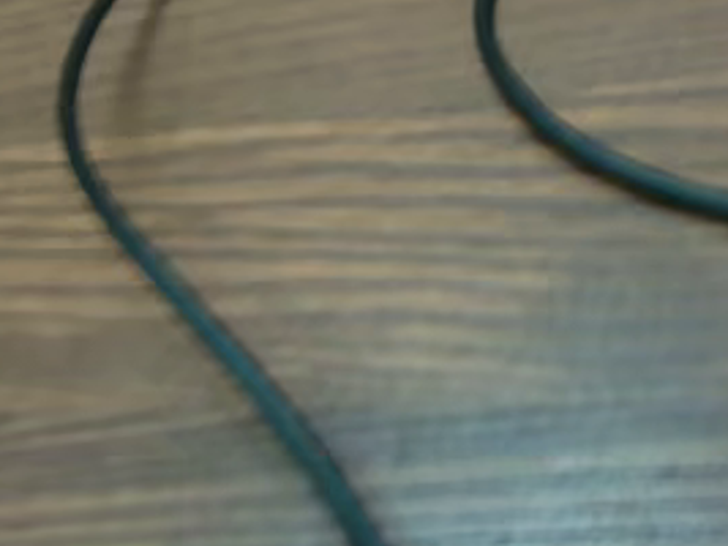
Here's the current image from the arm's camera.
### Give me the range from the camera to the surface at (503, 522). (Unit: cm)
Its depth is about 14.9 centimetres.

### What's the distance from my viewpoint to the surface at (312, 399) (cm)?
Close to 16.8 centimetres.

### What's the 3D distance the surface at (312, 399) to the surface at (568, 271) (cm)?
5.5 centimetres

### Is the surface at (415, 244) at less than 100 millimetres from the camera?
nope

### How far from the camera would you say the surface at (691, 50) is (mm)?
It's 195 millimetres away.

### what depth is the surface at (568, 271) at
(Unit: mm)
It's roughly 172 millimetres from the lens.

